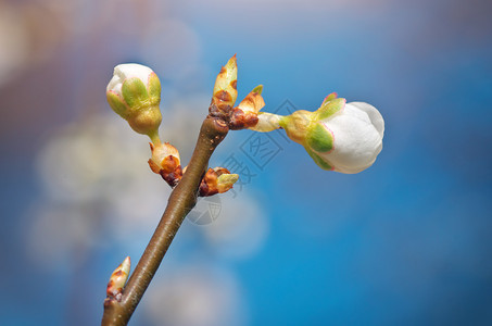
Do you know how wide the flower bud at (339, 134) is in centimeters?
About 0.8 cm.

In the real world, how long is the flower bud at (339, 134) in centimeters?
About 1.1 cm.

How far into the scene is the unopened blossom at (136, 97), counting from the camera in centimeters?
About 7.1 cm.

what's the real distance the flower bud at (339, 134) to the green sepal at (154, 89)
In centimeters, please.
About 2.0 cm.

